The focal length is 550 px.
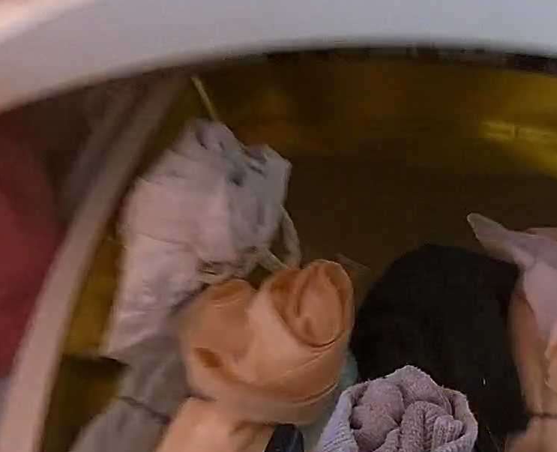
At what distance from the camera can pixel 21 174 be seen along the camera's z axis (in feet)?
1.068

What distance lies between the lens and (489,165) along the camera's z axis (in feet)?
1.069

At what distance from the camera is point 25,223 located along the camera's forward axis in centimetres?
32.0

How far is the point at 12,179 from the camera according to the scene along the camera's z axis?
31.5 cm

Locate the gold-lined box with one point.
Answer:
(420, 142)

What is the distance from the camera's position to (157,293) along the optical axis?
240 millimetres

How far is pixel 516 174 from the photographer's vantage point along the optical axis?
1.045 ft

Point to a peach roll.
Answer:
[271,336]

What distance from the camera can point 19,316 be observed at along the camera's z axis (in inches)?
12.50
